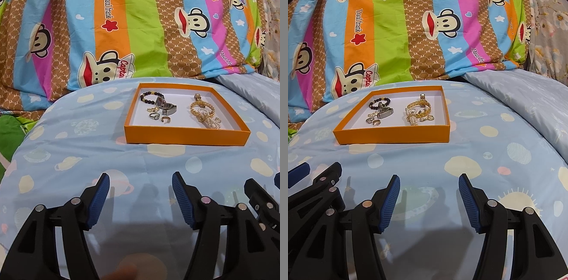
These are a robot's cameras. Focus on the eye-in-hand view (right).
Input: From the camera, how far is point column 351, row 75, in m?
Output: 0.432 m
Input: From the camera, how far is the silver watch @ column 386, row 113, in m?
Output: 0.285 m
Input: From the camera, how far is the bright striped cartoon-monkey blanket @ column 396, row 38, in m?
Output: 0.444 m
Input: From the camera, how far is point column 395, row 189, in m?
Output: 0.102 m
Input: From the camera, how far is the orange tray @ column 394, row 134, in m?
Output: 0.201 m
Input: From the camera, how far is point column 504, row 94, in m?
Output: 0.313 m
